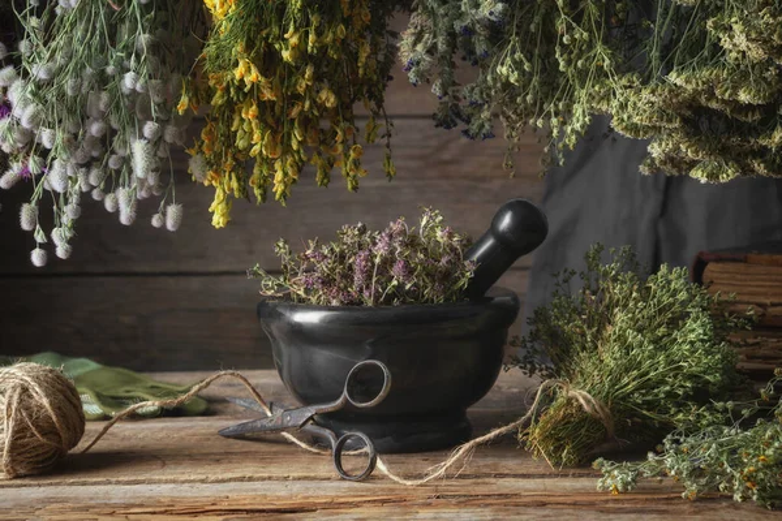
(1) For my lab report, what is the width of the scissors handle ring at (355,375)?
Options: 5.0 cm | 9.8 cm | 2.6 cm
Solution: 2.6 cm
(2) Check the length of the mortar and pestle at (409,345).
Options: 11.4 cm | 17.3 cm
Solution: 17.3 cm
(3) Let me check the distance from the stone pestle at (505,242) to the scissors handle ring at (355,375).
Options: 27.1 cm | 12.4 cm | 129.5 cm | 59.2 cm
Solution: 12.4 cm
